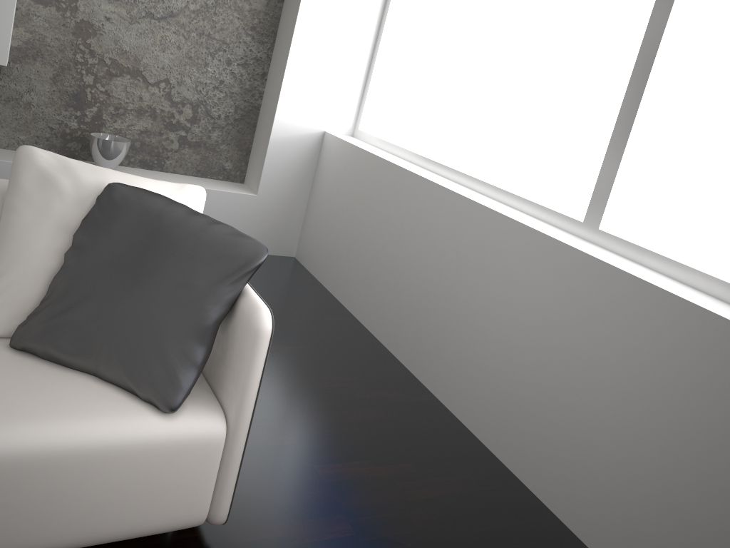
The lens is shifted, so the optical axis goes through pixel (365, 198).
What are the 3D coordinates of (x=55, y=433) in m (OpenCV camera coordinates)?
(-0.66, 0.50, 1.34)

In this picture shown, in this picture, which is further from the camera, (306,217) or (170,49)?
(306,217)

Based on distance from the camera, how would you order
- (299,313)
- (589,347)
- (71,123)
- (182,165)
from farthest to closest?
(182,165) → (71,123) → (299,313) → (589,347)

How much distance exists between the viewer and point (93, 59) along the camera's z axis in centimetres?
358

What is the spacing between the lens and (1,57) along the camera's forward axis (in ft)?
10.3

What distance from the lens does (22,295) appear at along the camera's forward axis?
65.5 inches

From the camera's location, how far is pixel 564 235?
240 centimetres

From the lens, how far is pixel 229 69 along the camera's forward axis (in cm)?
395

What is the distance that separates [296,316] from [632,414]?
176cm

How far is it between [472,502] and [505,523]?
120 millimetres

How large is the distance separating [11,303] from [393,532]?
1253mm

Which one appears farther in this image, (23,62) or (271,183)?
(271,183)

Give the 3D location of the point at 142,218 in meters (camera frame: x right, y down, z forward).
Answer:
(-0.60, 0.05, 1.69)

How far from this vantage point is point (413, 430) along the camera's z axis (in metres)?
2.44

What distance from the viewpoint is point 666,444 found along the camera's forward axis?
6.01 feet

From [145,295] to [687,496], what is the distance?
158 centimetres

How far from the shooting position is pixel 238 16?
12.7 ft

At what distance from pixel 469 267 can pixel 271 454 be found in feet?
3.64

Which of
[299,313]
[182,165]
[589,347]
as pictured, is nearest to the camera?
[589,347]

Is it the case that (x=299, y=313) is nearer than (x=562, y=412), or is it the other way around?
(x=562, y=412)

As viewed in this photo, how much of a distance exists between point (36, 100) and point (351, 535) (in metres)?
2.90

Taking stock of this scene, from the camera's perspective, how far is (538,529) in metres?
2.04

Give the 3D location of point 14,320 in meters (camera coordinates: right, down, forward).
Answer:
(-0.92, 0.32, 1.65)
